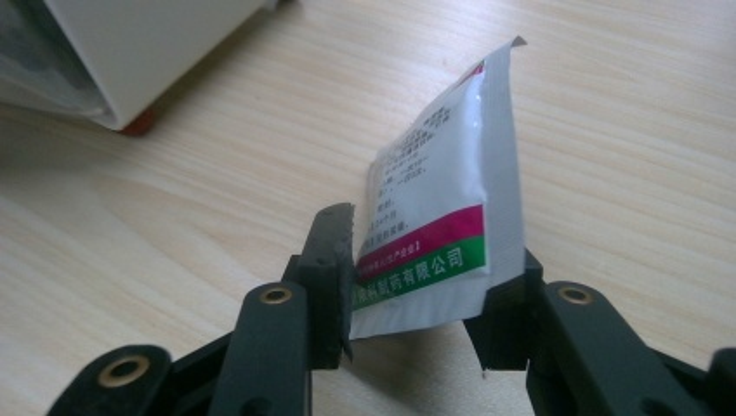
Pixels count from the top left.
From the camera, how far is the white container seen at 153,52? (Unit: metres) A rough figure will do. The depth is 0.13 m.
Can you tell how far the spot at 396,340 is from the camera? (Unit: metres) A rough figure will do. Its depth is about 0.11 m.
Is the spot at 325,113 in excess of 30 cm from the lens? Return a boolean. False
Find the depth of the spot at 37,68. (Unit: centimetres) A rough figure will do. About 11 cm.
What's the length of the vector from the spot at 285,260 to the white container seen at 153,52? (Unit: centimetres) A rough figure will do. Around 8 cm.
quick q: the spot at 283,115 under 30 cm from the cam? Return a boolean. True
